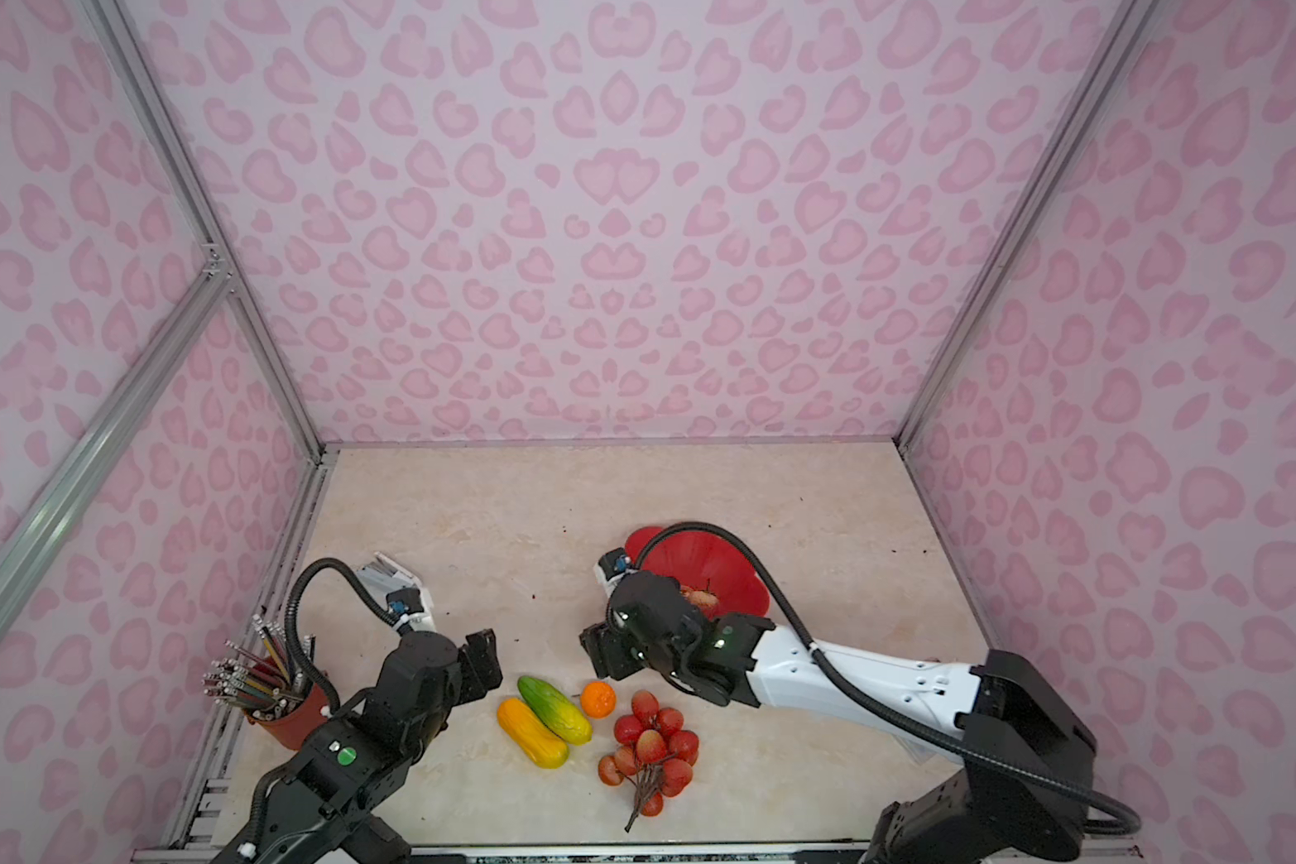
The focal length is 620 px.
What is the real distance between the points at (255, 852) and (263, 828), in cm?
1.8
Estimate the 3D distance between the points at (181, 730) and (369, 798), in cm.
51.9
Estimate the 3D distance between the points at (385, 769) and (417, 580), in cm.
47.9
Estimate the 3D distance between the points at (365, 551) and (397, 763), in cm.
57.6
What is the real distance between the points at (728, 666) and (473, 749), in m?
0.443
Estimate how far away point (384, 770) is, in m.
0.547
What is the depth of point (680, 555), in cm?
104.9
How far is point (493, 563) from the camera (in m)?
1.064
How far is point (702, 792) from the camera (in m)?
0.821
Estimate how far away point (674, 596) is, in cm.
63.1
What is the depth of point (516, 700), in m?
0.871
